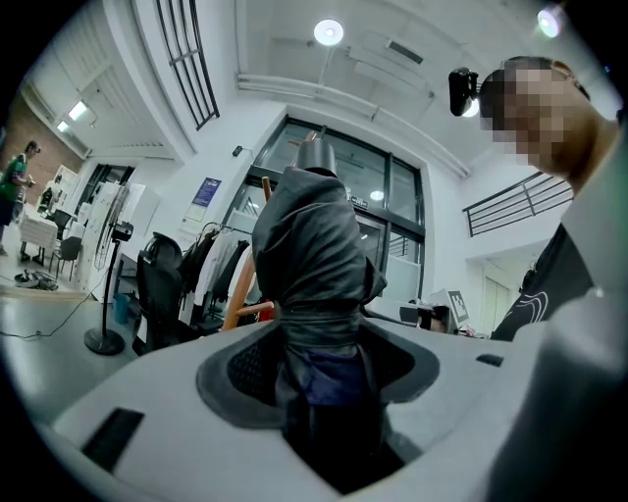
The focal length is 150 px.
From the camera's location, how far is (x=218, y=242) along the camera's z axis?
4.533 feet

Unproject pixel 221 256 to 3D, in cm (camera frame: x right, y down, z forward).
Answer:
(-104.5, 7.6, 147.9)

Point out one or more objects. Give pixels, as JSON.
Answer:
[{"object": "umbrella", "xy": [315, 245]}]

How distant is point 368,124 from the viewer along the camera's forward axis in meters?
2.556

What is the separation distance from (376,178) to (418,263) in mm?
1902

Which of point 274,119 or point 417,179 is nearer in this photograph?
point 274,119

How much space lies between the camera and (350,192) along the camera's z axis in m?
2.570

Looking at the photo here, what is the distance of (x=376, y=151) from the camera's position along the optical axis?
2918 millimetres

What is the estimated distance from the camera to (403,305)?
18.2 centimetres

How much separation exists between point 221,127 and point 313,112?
72.62 inches

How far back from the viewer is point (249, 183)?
2237 mm

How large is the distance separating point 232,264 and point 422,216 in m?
3.459

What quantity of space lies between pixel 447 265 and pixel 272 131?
4.196 metres

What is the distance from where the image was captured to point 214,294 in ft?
3.995

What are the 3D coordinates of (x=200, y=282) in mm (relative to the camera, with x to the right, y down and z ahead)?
(-1127, 328, 1222)

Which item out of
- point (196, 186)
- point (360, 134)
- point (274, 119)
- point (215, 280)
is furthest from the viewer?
point (360, 134)

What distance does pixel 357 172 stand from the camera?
2.729 meters

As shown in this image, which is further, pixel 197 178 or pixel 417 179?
pixel 417 179
